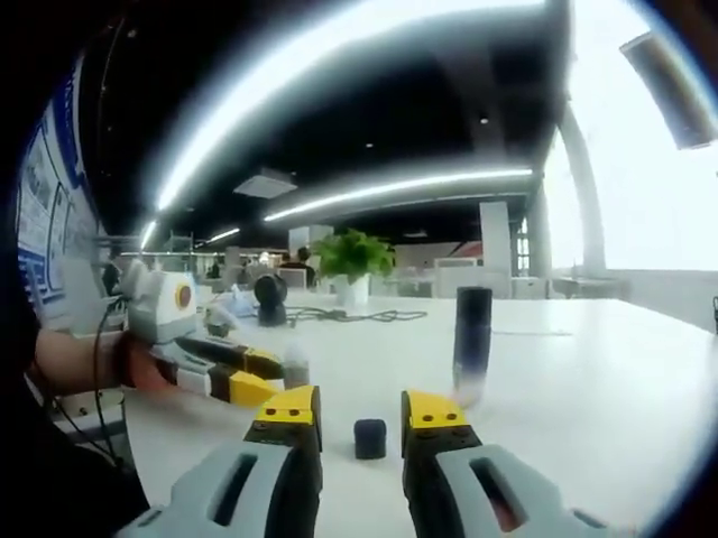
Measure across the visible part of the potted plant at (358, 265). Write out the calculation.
Physical size ~ 30.4 cm
Opposite edges: (320, 277), (393, 256)
Size in the image = sqrt((393 - 320)**2 + (277 - 256)**2) = 76 px
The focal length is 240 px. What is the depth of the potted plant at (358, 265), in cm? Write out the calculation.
Distance from the camera = focal length * physical size / size in the image = 240 * 30.4 / 76 = 96.0 cm
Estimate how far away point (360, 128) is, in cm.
247.4
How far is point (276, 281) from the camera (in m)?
0.587
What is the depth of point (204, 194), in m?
3.518
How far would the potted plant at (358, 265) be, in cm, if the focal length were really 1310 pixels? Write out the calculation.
Distance from the camera = focal length * physical size / size in the image = 1310 * 30.4 / 76 = 524.0 cm
